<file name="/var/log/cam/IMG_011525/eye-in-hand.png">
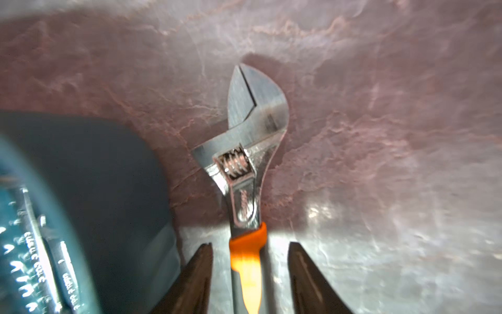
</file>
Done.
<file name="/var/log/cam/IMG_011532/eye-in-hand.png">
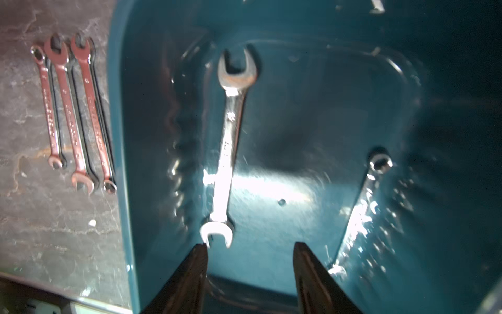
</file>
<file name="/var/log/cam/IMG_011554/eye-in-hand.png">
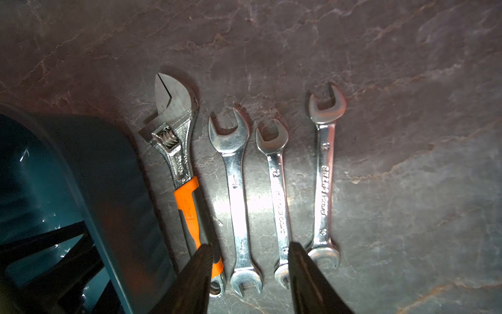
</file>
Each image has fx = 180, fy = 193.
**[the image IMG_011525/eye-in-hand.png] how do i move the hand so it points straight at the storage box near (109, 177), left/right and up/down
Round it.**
5 cm to the left, 5 cm up

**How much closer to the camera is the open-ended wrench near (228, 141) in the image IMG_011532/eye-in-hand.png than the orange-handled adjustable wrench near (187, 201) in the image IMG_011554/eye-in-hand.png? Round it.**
2 cm

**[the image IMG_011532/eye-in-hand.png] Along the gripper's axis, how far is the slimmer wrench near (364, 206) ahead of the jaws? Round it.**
~4 cm

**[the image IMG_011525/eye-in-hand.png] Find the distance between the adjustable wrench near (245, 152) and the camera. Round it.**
~9 cm

